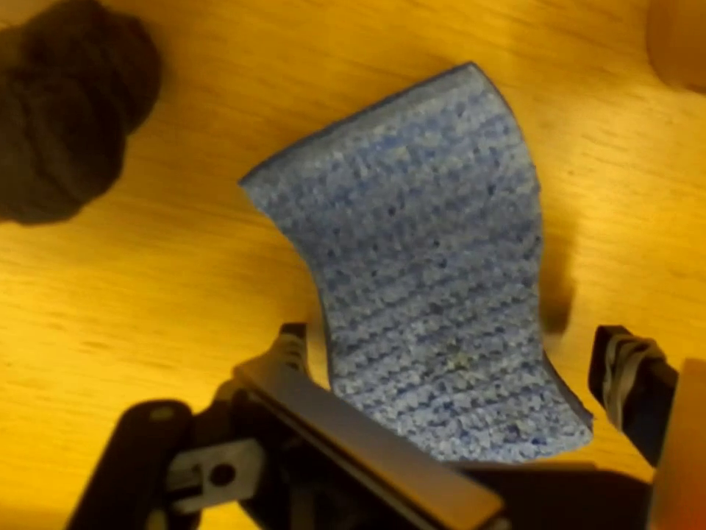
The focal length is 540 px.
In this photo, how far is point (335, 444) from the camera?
0.287 feet

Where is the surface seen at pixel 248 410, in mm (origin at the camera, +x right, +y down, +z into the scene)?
(-21, 29, 108)

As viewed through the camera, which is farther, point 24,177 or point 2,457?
point 2,457

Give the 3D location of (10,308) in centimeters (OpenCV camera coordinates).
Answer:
(-9.9, 1.3, 15.5)

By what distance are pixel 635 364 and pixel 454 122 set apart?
0.08m

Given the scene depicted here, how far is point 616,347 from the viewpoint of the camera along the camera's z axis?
15.0 centimetres

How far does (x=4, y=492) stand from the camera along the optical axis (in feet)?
0.59

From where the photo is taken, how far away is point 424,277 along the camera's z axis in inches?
5.55

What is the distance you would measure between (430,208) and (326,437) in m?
0.07

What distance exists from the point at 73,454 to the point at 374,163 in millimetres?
139

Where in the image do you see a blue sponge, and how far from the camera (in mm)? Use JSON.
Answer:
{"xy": [428, 249], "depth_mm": 138}

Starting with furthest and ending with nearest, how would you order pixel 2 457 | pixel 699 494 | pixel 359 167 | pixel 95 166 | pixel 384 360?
pixel 2 457, pixel 384 360, pixel 359 167, pixel 95 166, pixel 699 494

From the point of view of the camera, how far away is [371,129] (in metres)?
0.12

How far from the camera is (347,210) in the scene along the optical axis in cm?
13.1

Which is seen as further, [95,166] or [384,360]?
[384,360]

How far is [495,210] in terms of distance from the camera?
0.13 m

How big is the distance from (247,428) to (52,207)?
0.178 feet

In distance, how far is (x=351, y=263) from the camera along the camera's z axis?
137mm
